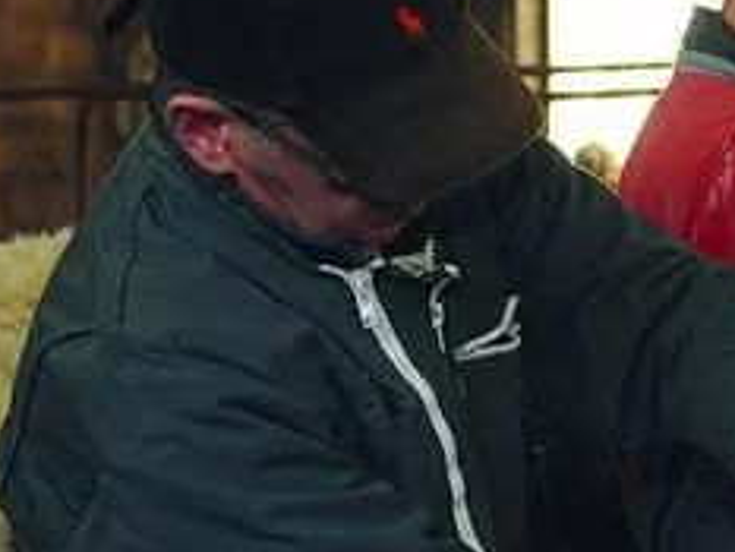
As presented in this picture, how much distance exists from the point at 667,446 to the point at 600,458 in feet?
1.29

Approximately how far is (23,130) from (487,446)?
6477 millimetres

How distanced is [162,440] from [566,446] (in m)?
0.90

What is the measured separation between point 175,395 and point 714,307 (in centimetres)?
49

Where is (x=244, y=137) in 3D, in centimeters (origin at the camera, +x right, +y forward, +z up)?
(-9, 170, 10)

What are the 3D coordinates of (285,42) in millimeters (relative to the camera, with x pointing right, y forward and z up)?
(-57, 1636, 165)

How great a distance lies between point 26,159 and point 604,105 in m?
2.46

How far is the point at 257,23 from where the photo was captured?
1.64m

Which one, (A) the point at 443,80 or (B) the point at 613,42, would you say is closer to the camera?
(A) the point at 443,80

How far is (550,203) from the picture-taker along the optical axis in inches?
78.1

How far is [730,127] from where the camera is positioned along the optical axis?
2.22m

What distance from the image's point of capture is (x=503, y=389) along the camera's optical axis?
1.89 meters

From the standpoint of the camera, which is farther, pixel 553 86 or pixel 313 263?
pixel 553 86

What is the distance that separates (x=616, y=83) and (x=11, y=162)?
2643mm

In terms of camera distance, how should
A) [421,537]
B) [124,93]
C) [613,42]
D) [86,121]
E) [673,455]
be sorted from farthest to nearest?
[613,42]
[86,121]
[124,93]
[673,455]
[421,537]

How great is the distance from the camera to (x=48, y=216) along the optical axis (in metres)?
8.30

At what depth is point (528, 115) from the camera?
174 centimetres

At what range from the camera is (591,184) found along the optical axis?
2.03 meters

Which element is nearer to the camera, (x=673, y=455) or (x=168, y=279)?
(x=168, y=279)

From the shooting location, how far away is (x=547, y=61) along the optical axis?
9.70m

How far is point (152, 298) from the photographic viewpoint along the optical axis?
170 centimetres

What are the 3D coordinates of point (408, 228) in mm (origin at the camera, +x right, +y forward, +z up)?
(33, 1850, 38)

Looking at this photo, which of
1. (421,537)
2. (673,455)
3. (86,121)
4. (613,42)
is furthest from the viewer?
(613,42)
